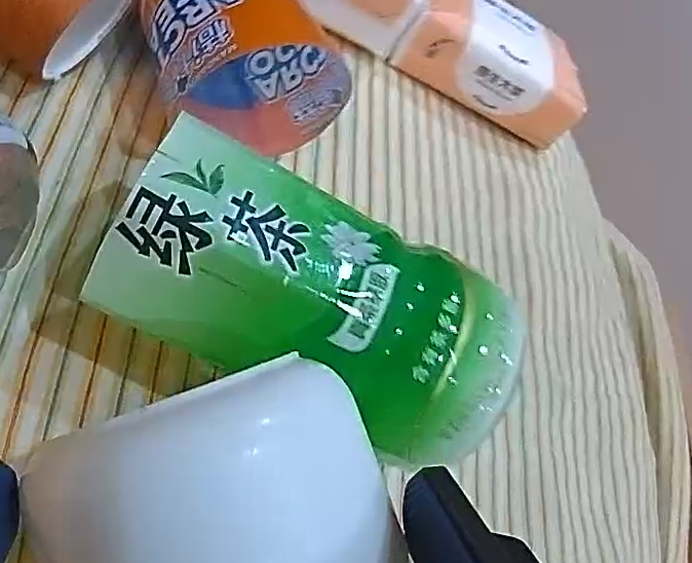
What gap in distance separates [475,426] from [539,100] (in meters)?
0.243

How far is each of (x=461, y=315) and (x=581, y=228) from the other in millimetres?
237

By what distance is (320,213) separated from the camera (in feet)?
0.559

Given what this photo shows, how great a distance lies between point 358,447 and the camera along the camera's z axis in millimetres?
113

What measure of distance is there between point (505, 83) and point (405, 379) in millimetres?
241

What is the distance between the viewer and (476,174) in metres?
0.344

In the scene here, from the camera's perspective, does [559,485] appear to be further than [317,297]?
Yes

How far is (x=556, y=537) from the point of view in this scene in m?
0.248

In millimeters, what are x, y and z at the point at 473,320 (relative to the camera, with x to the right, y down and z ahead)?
(36, 10, 174)

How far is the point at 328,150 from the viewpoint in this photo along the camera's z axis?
0.921 feet

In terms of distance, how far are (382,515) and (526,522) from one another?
0.159m

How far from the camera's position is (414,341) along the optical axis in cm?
16.6

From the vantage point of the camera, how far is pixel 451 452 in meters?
0.178

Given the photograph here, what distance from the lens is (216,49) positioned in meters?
0.192

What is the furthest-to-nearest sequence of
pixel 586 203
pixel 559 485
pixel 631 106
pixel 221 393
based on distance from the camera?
pixel 631 106, pixel 586 203, pixel 559 485, pixel 221 393

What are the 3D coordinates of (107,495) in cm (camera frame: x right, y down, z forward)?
(-3.7, 3.4, 9.1)

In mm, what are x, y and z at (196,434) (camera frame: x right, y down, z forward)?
(-23, 24, 95)

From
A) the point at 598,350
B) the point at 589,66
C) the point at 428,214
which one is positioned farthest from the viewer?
the point at 589,66

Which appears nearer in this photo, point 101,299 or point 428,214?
point 101,299

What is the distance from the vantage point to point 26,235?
147mm

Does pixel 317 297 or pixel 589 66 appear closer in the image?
pixel 317 297

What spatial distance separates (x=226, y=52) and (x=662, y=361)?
354 millimetres

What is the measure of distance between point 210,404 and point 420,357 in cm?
7.8
